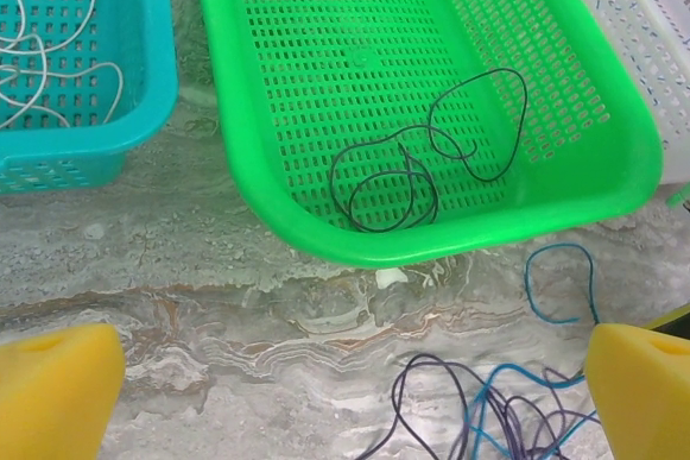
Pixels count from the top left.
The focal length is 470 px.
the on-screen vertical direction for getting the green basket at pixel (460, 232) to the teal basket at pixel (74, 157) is up
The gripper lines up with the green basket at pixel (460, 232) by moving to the right.
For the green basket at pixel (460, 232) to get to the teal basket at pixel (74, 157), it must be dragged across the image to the left.
